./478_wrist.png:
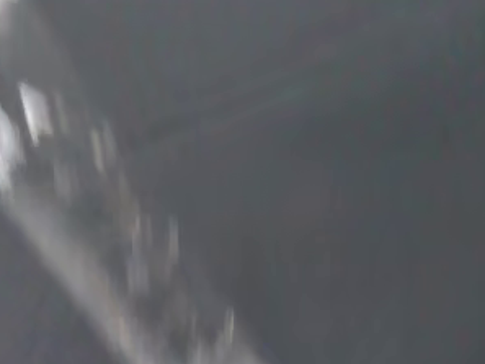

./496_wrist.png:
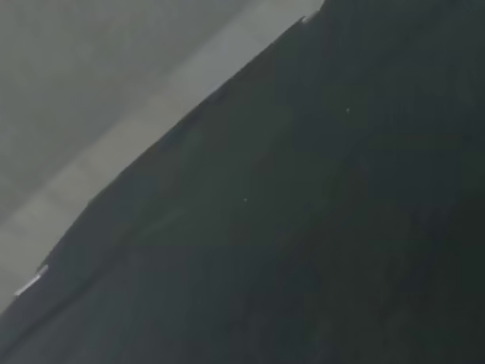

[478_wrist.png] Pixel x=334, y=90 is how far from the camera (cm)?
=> Around 48.6 cm
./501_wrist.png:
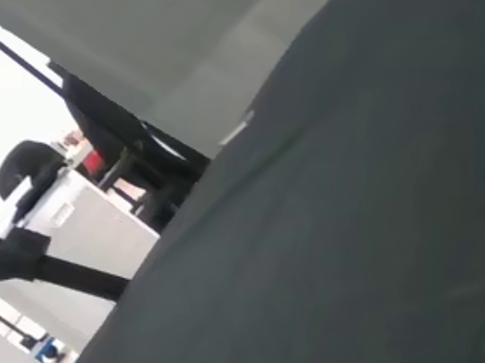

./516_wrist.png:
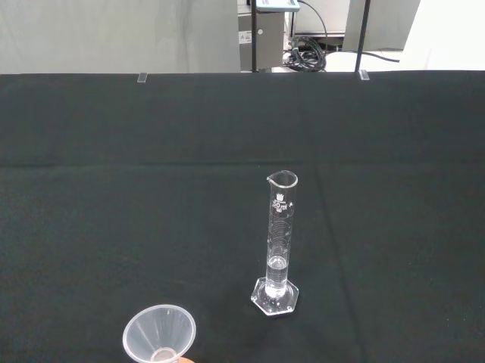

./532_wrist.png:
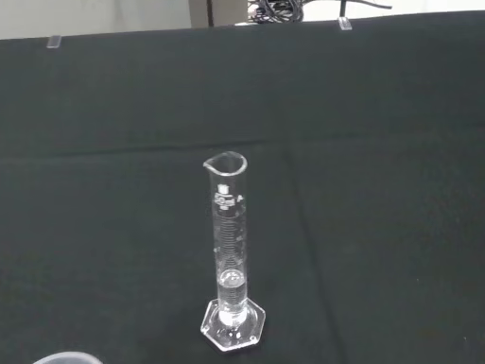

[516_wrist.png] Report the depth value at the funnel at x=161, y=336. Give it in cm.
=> Around 43.3 cm
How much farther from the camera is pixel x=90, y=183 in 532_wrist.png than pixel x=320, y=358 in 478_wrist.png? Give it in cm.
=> 35.7 cm
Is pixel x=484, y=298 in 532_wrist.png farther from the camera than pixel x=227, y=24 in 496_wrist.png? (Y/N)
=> N
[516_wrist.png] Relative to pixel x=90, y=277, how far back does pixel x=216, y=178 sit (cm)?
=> Around 15.6 cm
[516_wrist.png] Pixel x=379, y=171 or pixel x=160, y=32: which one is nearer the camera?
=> Pixel x=379, y=171
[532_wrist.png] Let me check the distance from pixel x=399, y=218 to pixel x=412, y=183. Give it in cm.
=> Around 6.6 cm
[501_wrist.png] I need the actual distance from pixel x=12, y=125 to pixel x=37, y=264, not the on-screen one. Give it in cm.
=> Around 680.3 cm
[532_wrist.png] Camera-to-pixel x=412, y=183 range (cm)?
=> Around 69.9 cm
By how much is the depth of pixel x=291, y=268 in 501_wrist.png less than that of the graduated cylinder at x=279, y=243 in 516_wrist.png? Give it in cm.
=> 9.5 cm
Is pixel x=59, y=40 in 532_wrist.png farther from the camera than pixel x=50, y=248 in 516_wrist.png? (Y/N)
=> Y
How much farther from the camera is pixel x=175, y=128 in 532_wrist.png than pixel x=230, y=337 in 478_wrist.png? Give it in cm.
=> 55.9 cm
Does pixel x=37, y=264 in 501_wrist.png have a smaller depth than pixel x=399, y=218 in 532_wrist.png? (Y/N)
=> N
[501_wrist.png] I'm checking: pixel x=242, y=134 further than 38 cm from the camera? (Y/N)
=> Y
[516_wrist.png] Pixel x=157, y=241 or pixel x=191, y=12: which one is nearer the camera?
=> Pixel x=157, y=241
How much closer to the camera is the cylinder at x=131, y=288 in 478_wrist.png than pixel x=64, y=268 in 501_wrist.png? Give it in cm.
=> 60.8 cm
